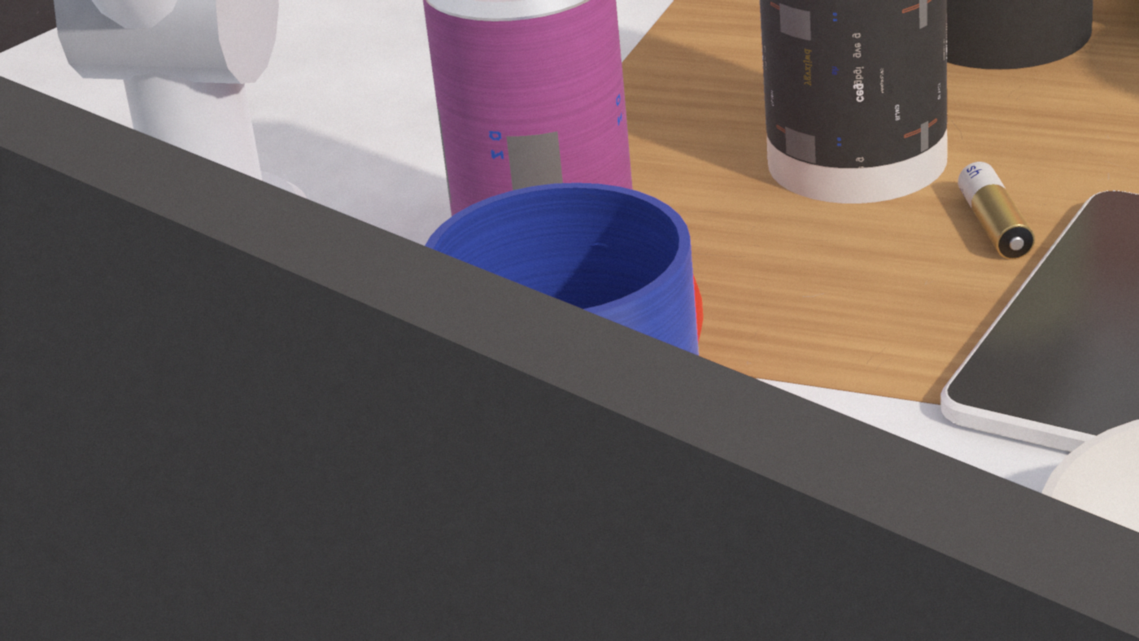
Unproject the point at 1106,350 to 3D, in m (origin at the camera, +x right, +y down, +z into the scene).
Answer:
(0.177, 0.010, 0.771)

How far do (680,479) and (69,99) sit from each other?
71.4cm

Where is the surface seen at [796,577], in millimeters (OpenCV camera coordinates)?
(35, 39, 356)

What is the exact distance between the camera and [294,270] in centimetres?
41.6

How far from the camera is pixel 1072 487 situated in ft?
2.224

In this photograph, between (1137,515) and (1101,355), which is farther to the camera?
(1101,355)

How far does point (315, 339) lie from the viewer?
420 mm

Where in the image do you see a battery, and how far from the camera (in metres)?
[996,211], 0.844 metres

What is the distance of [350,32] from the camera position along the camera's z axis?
1.061 m

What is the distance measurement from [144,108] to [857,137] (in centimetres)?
26.1

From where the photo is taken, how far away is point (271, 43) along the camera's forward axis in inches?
32.48

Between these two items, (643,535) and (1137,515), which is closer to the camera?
(643,535)

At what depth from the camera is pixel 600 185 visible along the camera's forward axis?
0.676 metres

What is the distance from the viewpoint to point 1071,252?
82.5cm

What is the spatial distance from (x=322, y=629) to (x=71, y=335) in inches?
3.21

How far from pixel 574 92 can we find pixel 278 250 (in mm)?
378

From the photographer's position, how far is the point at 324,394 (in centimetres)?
42.6

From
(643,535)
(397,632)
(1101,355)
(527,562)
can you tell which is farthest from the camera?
(1101,355)
